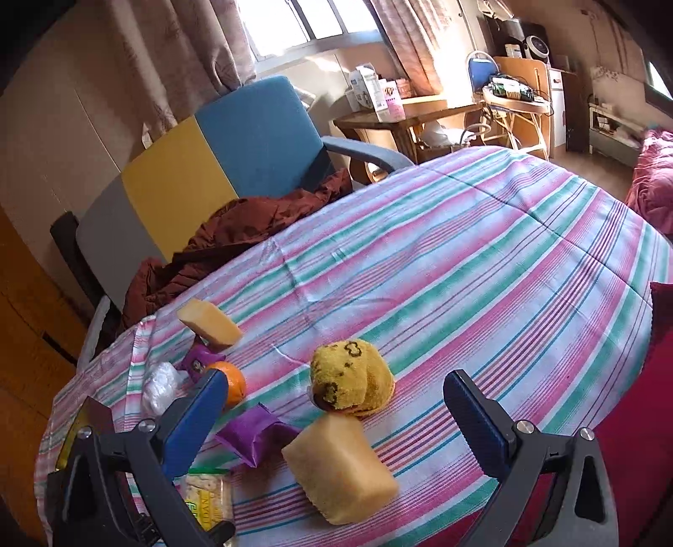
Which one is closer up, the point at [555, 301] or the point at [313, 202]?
The point at [555, 301] sits closer.
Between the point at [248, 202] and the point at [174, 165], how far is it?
50.9 cm or so.
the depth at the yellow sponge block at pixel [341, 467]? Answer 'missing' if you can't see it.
Depth: 13.1 cm.
